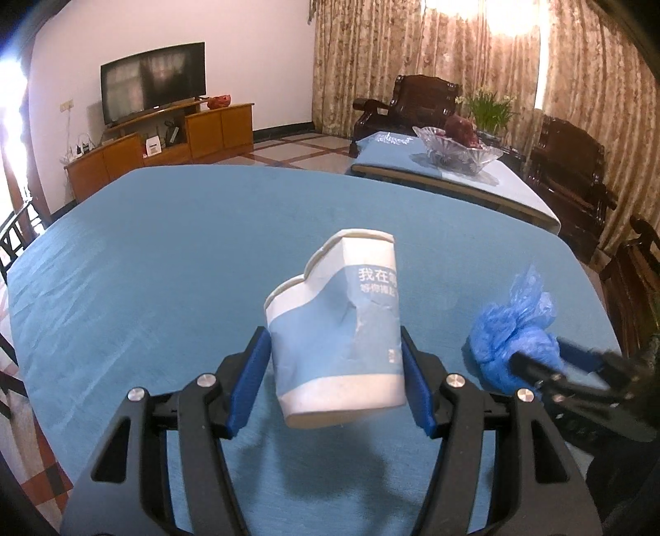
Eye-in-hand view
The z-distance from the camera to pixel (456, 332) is 21 centimetres.
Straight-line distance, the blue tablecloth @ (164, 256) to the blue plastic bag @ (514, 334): 38 centimetres.
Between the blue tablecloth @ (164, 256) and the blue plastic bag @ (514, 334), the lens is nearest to the blue plastic bag.
